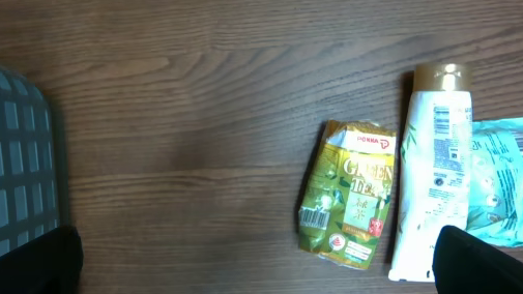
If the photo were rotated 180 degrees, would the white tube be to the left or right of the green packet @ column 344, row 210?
left
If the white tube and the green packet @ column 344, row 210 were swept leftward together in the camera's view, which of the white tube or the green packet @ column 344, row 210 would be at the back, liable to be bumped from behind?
the white tube
